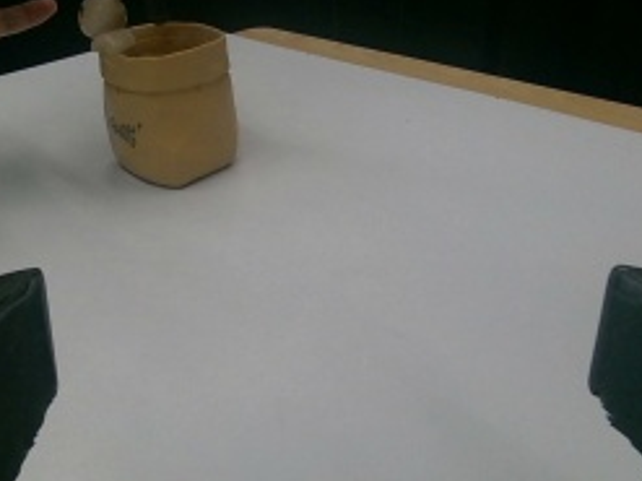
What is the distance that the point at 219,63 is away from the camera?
0.308 meters

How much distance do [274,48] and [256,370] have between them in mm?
433

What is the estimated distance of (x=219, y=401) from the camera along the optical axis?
19.5 centimetres

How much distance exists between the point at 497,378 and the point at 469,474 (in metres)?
0.043

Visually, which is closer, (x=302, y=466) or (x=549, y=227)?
(x=302, y=466)

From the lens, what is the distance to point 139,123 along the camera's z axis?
30.7 centimetres

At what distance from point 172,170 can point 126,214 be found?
38mm

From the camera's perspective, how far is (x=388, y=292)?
0.806ft

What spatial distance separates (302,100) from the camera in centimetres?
44.3

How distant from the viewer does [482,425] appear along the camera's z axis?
0.188m

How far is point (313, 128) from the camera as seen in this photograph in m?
0.397

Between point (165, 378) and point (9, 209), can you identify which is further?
point (9, 209)

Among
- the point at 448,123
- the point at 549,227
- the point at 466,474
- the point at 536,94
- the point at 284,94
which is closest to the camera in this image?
the point at 466,474

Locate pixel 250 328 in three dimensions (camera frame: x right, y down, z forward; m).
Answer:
(-0.029, 0.036, 0.226)

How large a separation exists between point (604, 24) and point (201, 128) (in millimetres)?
1523

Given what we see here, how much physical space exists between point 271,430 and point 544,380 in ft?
0.319

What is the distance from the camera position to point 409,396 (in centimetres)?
19.8

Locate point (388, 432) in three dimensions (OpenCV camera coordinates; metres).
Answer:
(0.022, 0.063, 0.185)

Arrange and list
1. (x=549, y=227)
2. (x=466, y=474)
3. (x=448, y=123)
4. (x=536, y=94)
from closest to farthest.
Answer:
(x=466, y=474)
(x=549, y=227)
(x=448, y=123)
(x=536, y=94)

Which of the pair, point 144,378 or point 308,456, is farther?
point 144,378

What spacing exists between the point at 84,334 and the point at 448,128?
272 millimetres

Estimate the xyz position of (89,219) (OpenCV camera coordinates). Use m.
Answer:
(-0.127, -0.011, 0.298)

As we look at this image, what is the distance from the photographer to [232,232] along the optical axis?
0.938 ft
